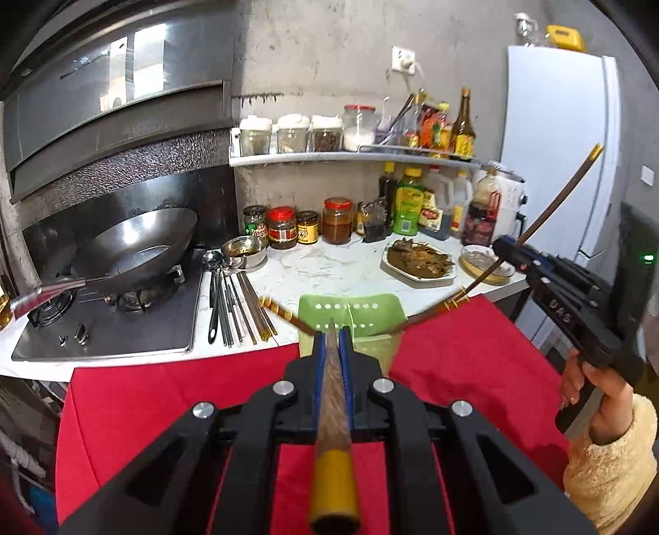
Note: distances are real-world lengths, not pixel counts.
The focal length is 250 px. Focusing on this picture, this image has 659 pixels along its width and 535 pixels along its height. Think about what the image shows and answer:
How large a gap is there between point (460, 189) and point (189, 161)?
2.954ft

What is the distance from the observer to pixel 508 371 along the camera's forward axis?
382mm

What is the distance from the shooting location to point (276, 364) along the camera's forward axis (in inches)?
16.14

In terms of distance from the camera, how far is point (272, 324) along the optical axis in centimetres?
49.3

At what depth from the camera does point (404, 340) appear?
464 mm

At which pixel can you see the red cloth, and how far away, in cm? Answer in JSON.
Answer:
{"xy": [165, 395], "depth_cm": 32.6}

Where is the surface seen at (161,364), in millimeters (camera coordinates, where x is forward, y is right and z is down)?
(376, -311, 163)

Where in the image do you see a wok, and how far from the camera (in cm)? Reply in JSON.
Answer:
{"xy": [136, 251], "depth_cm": 56.5}

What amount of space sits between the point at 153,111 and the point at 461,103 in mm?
938

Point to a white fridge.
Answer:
[564, 165]

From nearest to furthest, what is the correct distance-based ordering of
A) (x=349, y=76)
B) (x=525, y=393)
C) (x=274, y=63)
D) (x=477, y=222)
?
(x=525, y=393) → (x=274, y=63) → (x=349, y=76) → (x=477, y=222)

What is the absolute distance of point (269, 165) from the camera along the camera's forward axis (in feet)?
2.212

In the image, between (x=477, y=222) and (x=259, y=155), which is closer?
(x=259, y=155)

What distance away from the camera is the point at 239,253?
0.648 m

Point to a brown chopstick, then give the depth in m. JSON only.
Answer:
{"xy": [333, 412], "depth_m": 0.073}

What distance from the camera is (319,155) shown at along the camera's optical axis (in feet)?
1.877

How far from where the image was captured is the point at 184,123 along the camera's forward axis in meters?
0.494

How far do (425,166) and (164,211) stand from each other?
854mm

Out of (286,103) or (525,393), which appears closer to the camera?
(525,393)

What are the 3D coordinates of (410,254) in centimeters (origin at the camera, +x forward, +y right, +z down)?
(68.2, 22.6, -6.4)

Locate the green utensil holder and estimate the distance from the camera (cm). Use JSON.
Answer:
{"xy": [363, 313], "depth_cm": 38.2}

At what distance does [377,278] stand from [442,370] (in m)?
0.304
